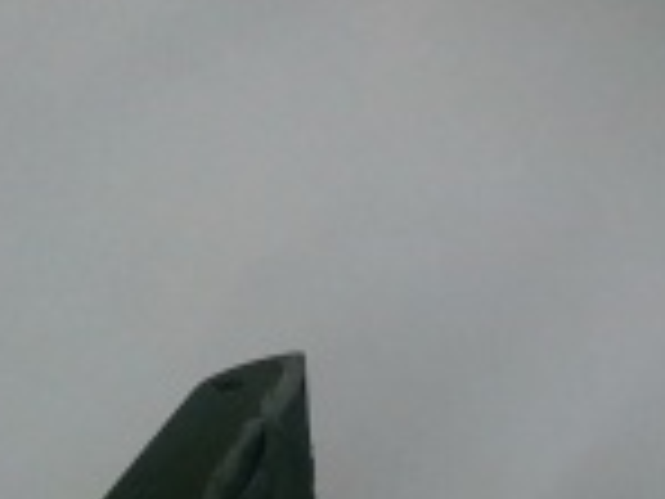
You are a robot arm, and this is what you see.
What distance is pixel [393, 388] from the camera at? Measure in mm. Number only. 209
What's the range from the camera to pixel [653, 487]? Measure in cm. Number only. 18.9
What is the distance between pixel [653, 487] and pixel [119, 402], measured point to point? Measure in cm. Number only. 11.2
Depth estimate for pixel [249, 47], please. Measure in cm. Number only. 28.0
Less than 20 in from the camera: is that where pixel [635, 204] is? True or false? true
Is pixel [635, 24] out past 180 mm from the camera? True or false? true
